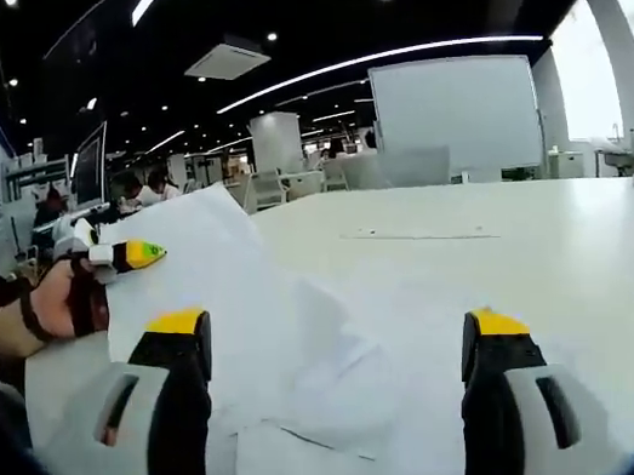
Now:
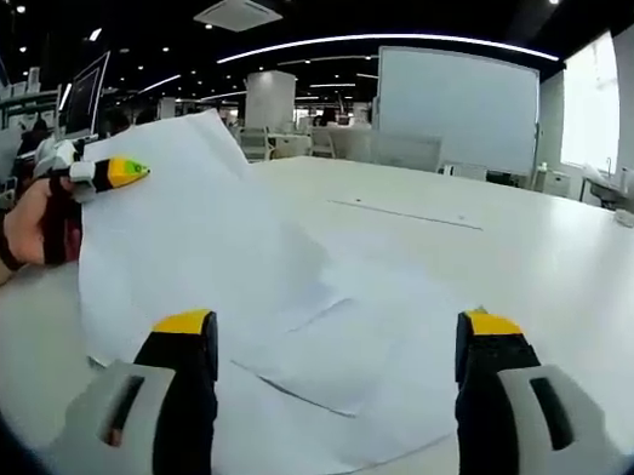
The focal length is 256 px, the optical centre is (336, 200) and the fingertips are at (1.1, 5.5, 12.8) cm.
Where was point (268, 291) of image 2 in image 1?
[284, 346]
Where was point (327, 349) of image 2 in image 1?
[346, 396]
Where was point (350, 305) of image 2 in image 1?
[368, 348]
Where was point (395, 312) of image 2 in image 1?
[413, 346]
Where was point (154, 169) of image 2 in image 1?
[169, 248]
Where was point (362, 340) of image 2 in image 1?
[380, 382]
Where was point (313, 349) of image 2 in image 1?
[331, 397]
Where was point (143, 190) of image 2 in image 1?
[162, 268]
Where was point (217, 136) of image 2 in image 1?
[223, 207]
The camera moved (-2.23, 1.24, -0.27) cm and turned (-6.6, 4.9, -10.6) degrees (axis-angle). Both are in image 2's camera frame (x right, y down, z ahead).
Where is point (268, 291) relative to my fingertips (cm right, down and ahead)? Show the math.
Same point in image 1: (284, 346)
Lens distortion: too large to triangulate
Depth by eye ≈ 18.8 cm
Right of the camera ≈ -5.4 cm
Down from the camera ≈ 7.2 cm
Offset = (right, down, depth) - fingertips = (-5.4, 7.2, 18.8) - (1.1, 5.5, 12.8) = (-6.5, 1.7, 6.0) cm
Between the fingers? no
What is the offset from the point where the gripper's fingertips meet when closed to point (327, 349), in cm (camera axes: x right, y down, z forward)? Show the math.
Same point in image 1: (346, 396)
Lens distortion: too large to triangulate
Depth by eye ≈ 14.7 cm
Right of the camera ≈ -0.6 cm
Down from the camera ≈ 9.7 cm
Offset = (right, down, depth) - fingertips = (-0.6, 9.7, 14.7) - (1.1, 5.5, 12.8) = (-1.7, 4.2, 1.9) cm
Between the fingers? no
